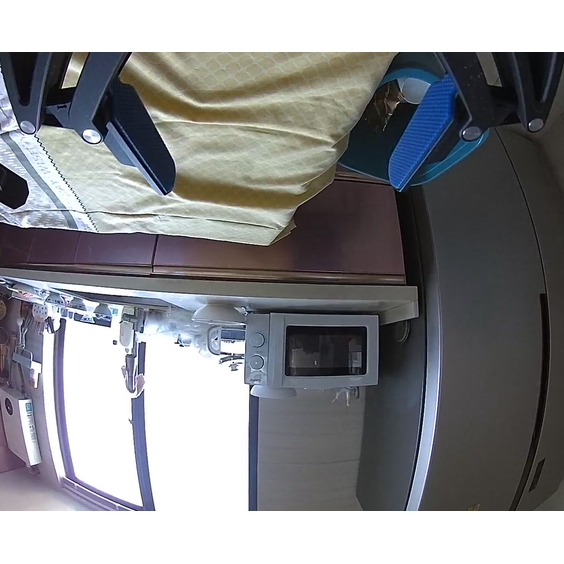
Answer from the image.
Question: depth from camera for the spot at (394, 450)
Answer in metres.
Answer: Around 0.709 m.

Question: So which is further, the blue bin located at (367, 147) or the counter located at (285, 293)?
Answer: The counter.

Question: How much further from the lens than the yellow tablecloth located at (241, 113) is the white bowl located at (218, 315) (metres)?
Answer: Around 0.614 m.

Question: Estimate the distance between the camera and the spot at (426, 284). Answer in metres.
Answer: Around 0.651 m.

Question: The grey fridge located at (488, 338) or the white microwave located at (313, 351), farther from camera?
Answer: The white microwave.

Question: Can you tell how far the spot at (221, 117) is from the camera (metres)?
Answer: Around 0.211 m.

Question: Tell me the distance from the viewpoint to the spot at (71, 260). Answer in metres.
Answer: Around 0.706 m.

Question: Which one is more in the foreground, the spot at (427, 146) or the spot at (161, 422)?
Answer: The spot at (427, 146).

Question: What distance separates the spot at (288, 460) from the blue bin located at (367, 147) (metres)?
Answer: Around 1.305 m.

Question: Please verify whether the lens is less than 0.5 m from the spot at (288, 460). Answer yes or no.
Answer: No.

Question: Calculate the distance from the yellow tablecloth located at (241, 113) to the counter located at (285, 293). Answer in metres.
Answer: Around 0.510 m.

